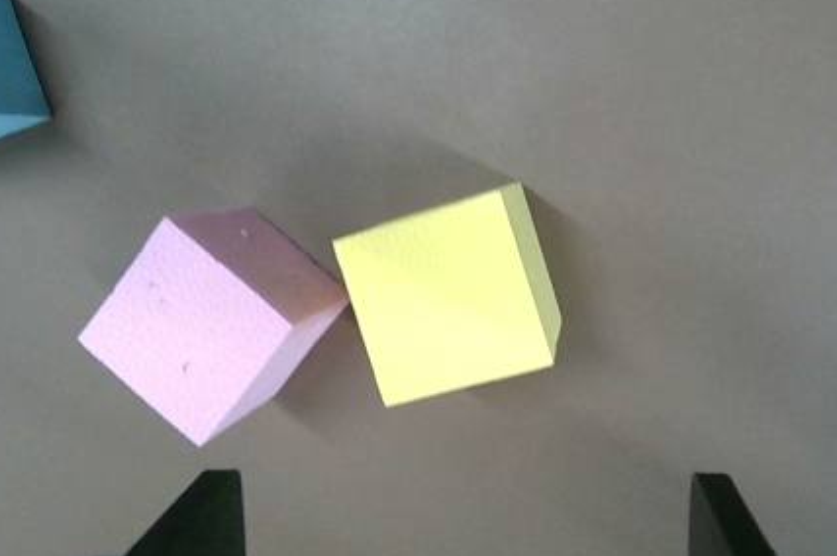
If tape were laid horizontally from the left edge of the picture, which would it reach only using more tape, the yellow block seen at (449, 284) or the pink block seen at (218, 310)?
the yellow block
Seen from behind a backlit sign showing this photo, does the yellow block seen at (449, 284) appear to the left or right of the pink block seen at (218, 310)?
left
